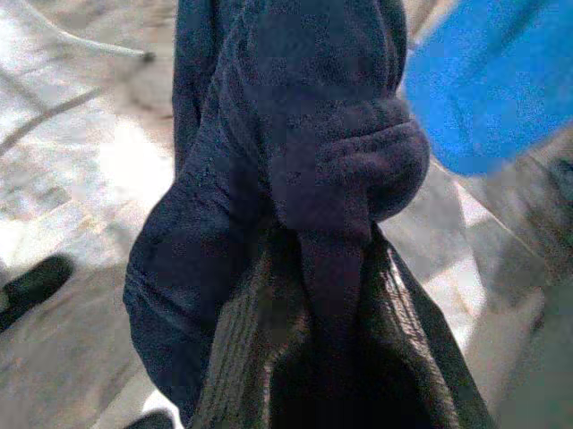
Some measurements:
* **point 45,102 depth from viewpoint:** 899 millimeters
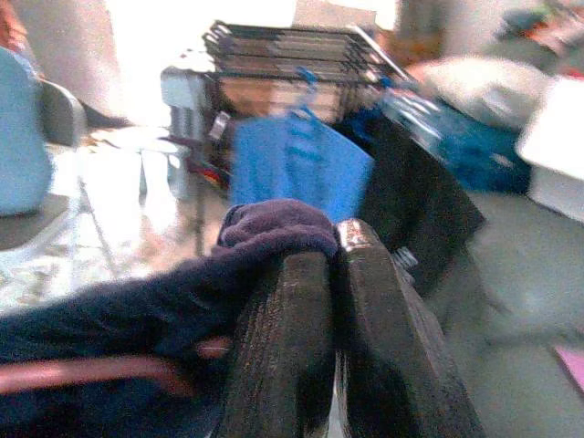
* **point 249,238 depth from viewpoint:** 82 millimeters
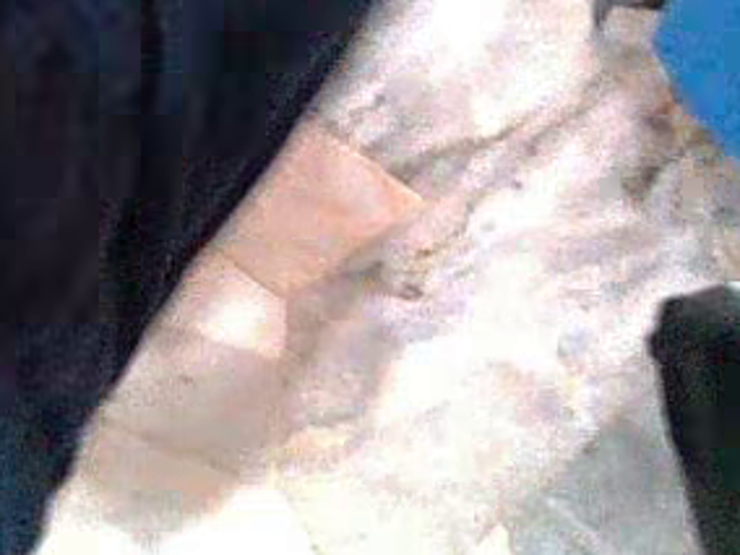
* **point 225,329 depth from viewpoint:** 999 millimeters
